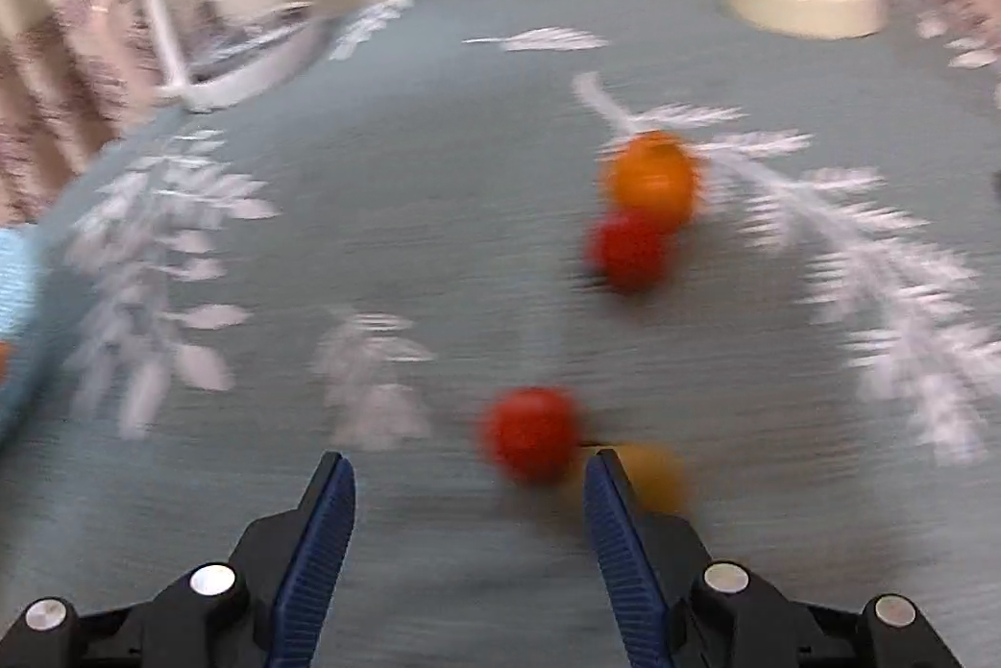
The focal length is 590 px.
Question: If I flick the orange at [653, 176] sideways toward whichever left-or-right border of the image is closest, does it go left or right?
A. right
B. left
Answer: A

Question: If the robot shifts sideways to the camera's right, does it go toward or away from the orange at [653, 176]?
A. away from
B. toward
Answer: B

